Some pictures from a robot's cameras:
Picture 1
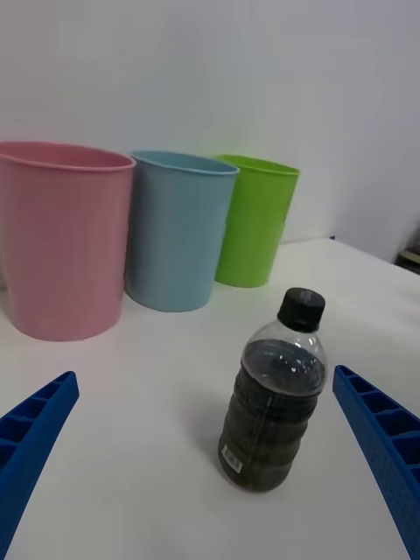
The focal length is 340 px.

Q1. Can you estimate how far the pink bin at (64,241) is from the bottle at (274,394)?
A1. 0.281m

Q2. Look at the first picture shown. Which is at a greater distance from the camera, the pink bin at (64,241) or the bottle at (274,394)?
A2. the pink bin

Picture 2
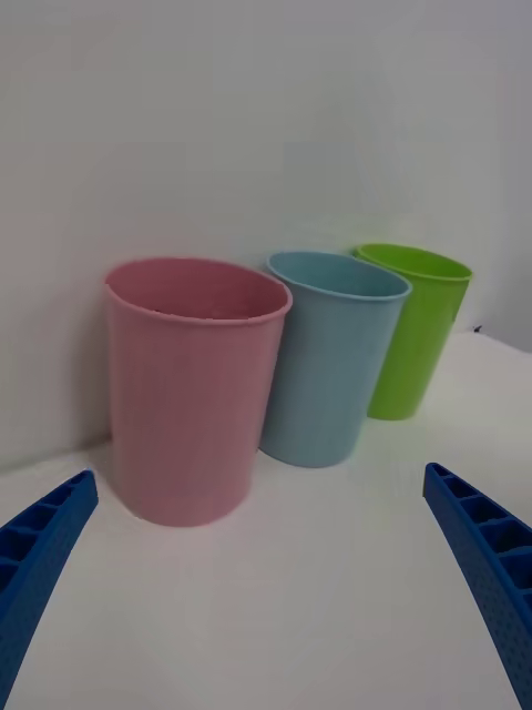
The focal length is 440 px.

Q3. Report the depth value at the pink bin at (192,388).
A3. 0.350m

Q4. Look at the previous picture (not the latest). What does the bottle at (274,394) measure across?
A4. 0.067m

